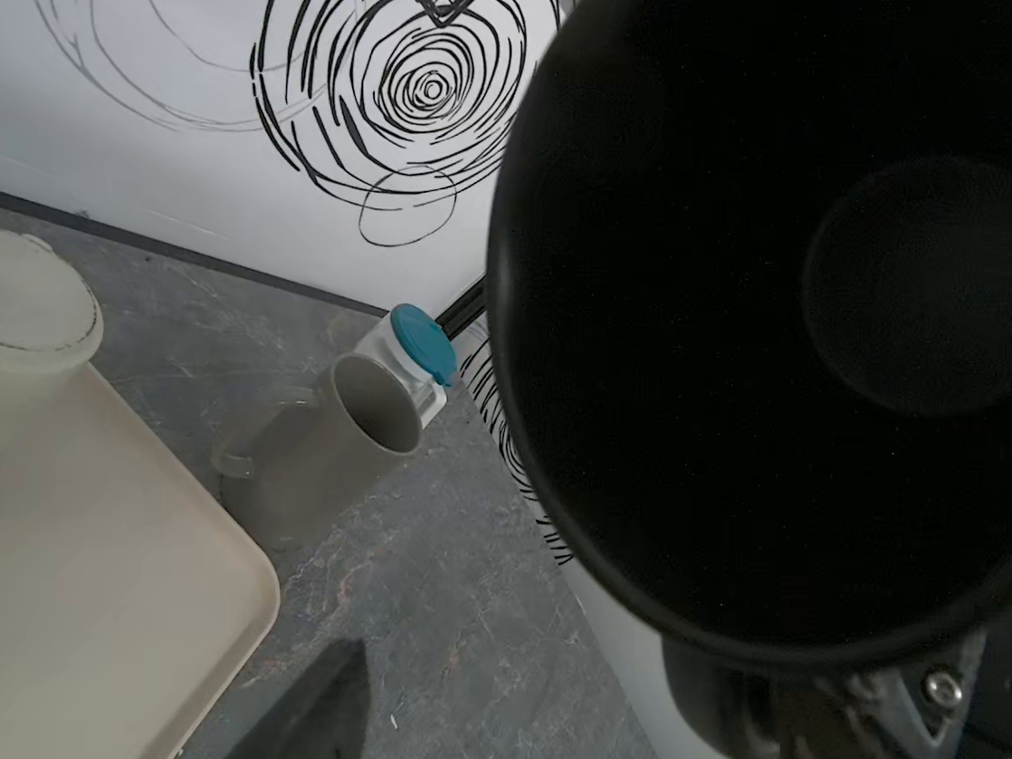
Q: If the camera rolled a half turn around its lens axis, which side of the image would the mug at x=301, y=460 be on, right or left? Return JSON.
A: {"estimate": "right"}
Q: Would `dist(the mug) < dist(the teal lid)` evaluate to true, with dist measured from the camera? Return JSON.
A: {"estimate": "yes"}
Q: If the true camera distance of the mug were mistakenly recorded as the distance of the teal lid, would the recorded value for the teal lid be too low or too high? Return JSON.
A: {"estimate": "too low"}
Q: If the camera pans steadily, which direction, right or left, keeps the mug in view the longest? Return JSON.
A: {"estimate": "left"}
